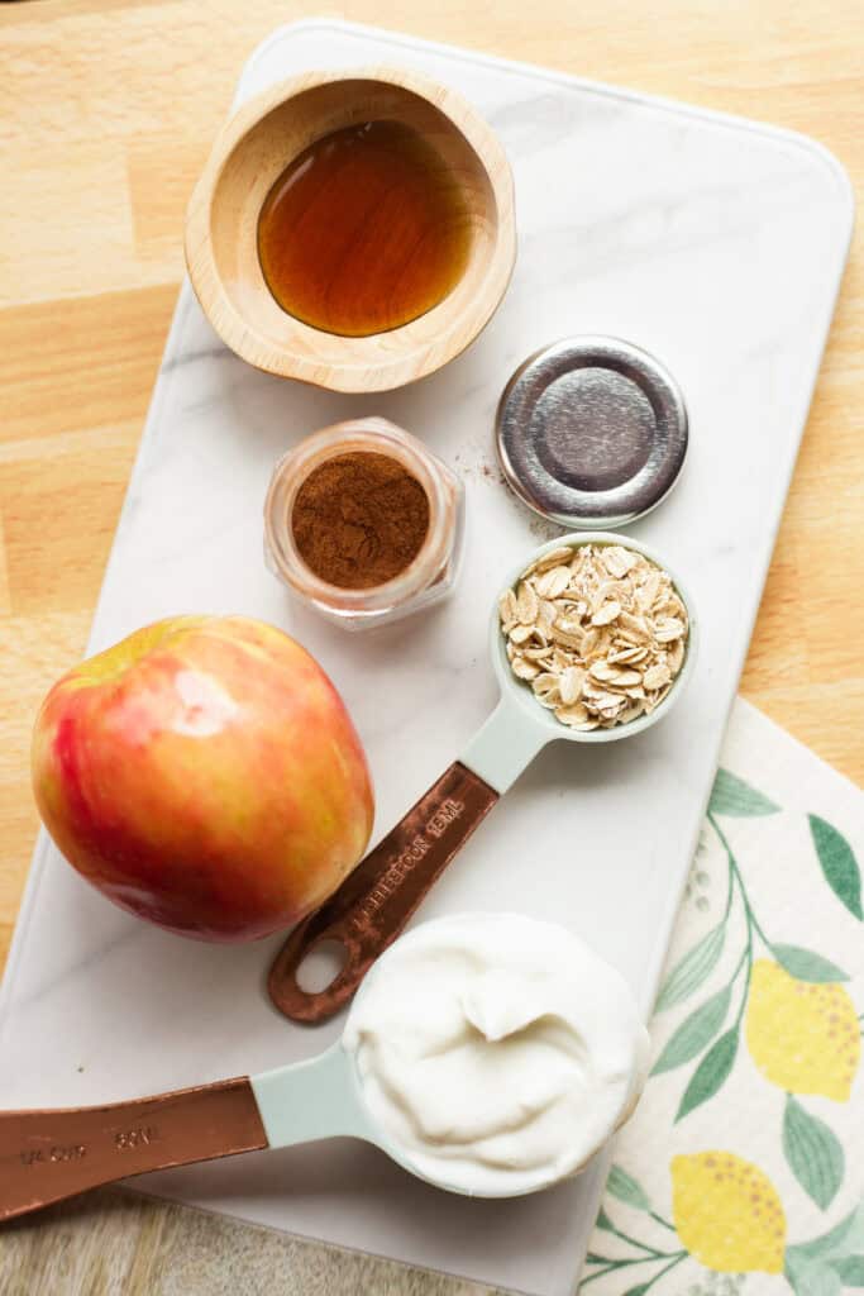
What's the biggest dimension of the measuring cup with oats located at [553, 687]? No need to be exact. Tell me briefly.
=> About 123 mm.
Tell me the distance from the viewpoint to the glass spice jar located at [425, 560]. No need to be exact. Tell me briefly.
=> Close to 388 mm.
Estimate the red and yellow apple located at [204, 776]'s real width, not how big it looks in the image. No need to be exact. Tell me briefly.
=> Around 68 mm, I'd say.
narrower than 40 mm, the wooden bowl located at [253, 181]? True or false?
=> False.
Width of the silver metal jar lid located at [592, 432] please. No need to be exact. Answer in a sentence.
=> I'd estimate 41 mm.
